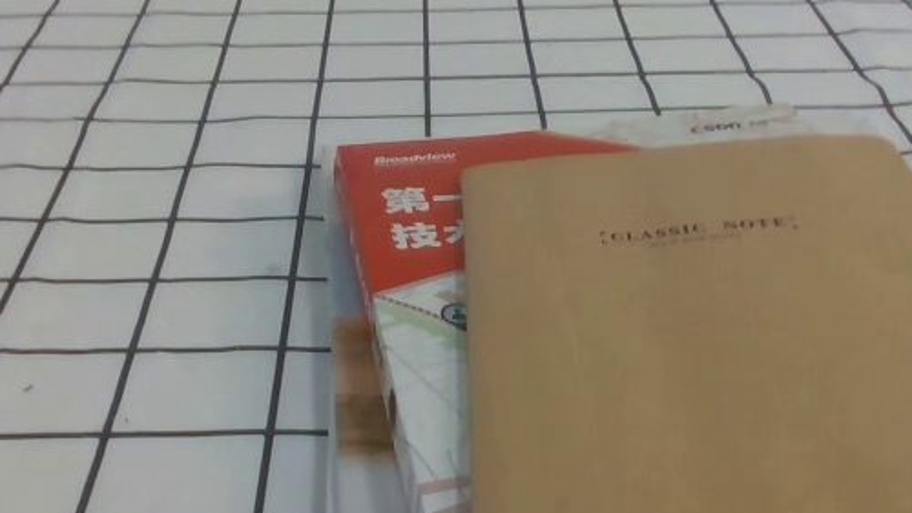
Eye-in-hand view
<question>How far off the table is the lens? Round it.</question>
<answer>The camera is at 9 in.</answer>
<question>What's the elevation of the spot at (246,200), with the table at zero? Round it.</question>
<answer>Its height is 0 in.</answer>
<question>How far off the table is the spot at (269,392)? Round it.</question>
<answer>Its height is 0 in.</answer>
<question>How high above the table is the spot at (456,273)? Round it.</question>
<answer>Its height is 1 in.</answer>
